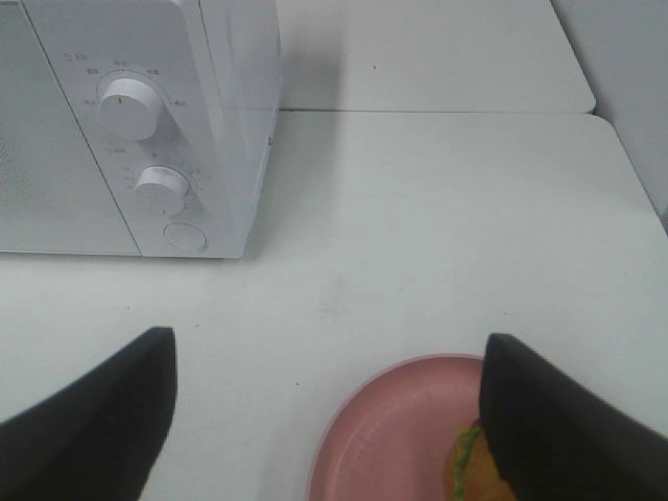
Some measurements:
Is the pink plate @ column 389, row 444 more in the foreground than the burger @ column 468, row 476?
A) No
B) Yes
A

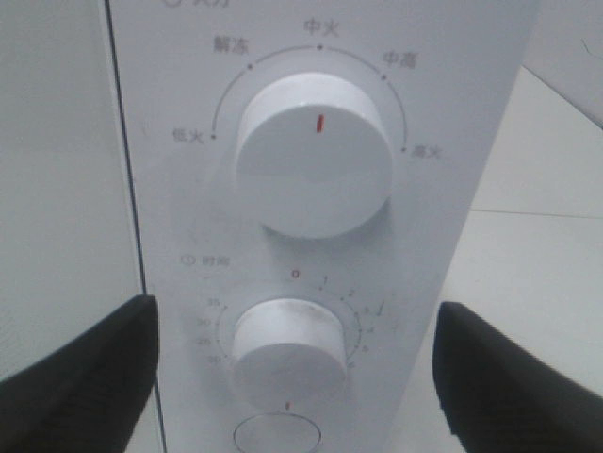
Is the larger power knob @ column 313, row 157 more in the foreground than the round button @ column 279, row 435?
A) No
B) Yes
B

